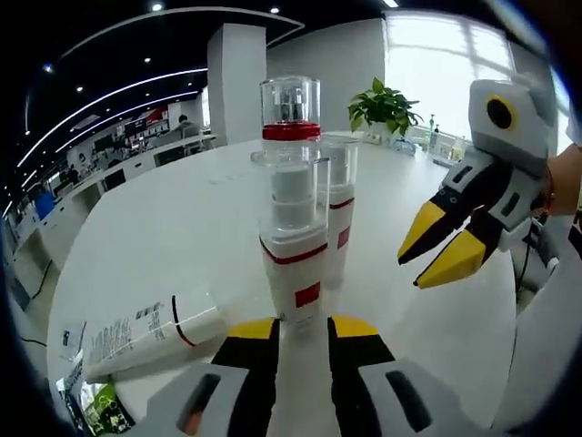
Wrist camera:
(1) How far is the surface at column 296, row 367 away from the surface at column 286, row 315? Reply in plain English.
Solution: From the surface at column 296, row 367 to the surface at column 286, row 315 it is 0.040 meters.
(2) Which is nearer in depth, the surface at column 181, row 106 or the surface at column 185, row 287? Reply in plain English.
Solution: When the surface at column 181, row 106 and the surface at column 185, row 287 are compared by distance to the camera, the closer is the surface at column 185, row 287.
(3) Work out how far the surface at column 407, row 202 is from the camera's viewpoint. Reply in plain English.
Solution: The surface at column 407, row 202 is at a depth of 0.307 meters.
